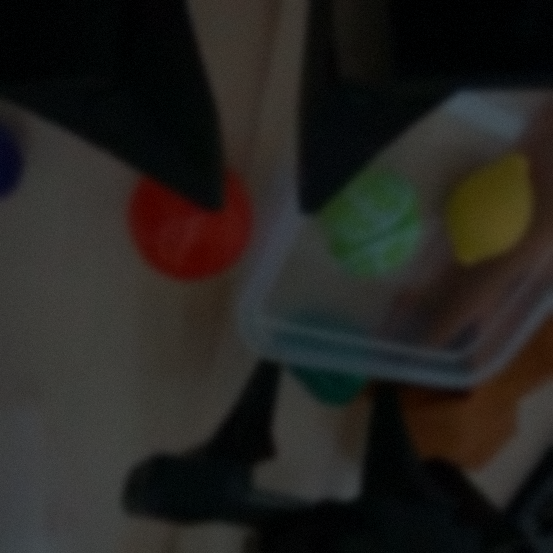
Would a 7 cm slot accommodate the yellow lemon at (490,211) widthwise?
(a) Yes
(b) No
a

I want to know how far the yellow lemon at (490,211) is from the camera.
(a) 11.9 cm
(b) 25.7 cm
b

